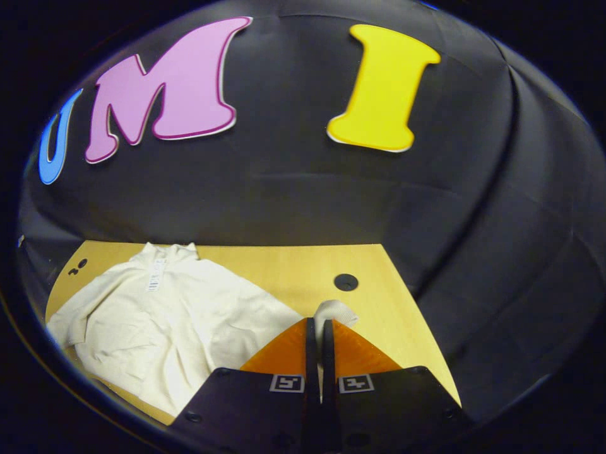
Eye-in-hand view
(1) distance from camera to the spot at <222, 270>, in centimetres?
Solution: 44.0cm
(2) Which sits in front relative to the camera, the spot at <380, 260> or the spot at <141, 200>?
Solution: the spot at <141, 200>
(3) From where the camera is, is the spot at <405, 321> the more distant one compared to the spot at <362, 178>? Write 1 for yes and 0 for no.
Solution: 0
